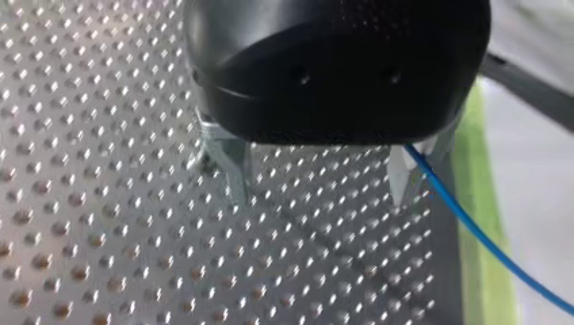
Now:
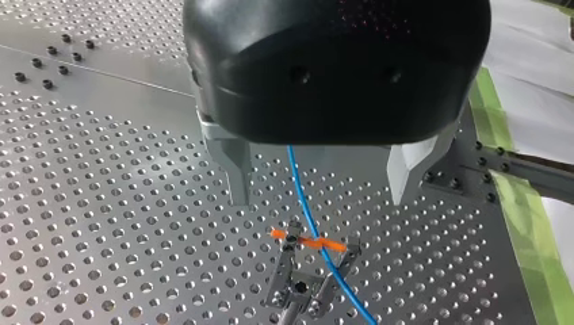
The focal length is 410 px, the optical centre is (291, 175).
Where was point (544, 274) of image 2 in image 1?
[467, 136]
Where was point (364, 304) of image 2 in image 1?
hidden
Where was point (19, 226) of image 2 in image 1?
out of view
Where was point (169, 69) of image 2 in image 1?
out of view
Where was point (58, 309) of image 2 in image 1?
out of view
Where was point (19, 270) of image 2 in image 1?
out of view
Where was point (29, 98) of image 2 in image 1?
out of view
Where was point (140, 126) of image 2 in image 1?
out of view
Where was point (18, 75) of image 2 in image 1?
out of view
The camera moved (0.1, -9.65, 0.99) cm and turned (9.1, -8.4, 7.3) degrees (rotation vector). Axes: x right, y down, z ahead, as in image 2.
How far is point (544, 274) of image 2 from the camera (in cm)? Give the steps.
Match in image 1: (467, 136)
Lens distortion: small
With the camera's turn undone = (467, 136) rotated by (-9.1, 8.4, -7.3) degrees = (539, 173)
Parallax in y = 173 - 274 = -101 px
Pixels from centre = 173 - 175 = -2 px
Depth = (focal length × move down - pixels from centre × move ahead) / parallax = (410 × (-9.65) - (-2) × 0.99) / (-101) = (-3956.5 - (-1.98)) / (-101) = -3954.52 / (-101) = 39.2 cm
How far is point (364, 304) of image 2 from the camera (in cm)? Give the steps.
Match in image 1: hidden, so can't triangulate
Depth ≈ 34.2 cm
